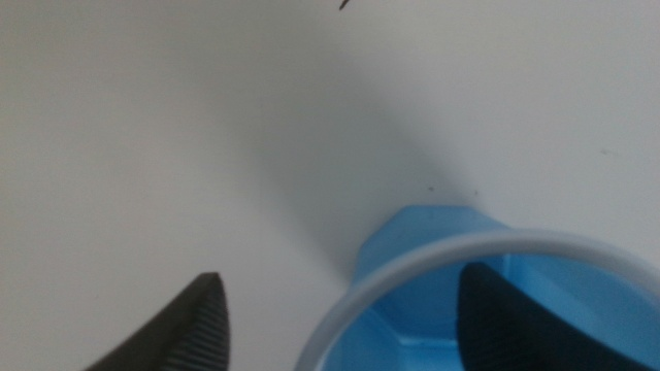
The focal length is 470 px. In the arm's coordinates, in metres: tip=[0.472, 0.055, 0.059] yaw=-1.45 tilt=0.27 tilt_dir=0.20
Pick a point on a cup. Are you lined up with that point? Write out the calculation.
Cup: pixel (432, 262)
Going straight down, the gripper lands at: (344, 265)
Offset right in the picture: about 0.028 m
Offset up in the picture: about 0.003 m
Picture right, in the arm's axes = (cos(yaw), sin(yaw)) = (cos(-1.45), sin(-1.45)) = (0.121, -0.993)
Picture up, in the arm's axes = (-sin(yaw), cos(yaw)) = (0.993, 0.121)
Move = offset right * picture right + offset up * picture up = 0.028 * (0.121, -0.993) + 0.003 * (0.993, 0.121) = (0.006, -0.027) m
Goal = tip + move = (0.472, 0.055) + (0.006, -0.027) = (0.478, 0.028) m
Distance to move = sqrt(0.006^2 + (-0.027)^2) = 0.028 m
Lined up (within 0.02 m)? 0.028 >= 0.02, so no
